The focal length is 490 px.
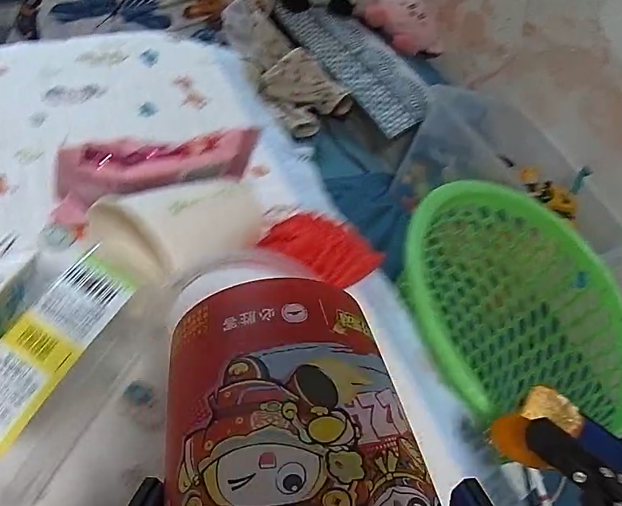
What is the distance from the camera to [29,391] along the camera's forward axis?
15.7cm

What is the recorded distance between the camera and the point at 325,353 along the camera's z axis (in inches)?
4.73

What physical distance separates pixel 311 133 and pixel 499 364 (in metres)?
0.64

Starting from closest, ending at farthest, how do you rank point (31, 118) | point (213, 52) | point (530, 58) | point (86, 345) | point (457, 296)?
1. point (86, 345)
2. point (31, 118)
3. point (213, 52)
4. point (457, 296)
5. point (530, 58)

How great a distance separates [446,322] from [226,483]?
52.8 centimetres

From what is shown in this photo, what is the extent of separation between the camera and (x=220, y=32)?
101.2 centimetres

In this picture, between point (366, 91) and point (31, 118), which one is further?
point (366, 91)

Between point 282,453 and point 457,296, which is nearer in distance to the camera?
point 282,453

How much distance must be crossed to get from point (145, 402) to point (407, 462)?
0.17m

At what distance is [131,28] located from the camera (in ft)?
3.03

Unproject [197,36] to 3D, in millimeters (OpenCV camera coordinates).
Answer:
(-241, -487, 991)

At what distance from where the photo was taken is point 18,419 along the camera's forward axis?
5.86 inches

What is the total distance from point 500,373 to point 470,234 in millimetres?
193

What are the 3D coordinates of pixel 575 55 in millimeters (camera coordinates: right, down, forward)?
(560, -461, 902)

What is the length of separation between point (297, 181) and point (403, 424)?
306mm

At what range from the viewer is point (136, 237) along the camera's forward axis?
227 mm

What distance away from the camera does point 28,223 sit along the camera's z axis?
0.887ft

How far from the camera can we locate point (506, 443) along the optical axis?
0.750ft

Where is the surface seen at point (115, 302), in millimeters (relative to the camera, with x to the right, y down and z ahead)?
(-84, 18, 199)

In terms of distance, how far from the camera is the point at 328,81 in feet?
3.60

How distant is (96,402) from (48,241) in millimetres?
110

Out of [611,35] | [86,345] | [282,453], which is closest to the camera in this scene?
[282,453]

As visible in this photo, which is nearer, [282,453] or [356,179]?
[282,453]
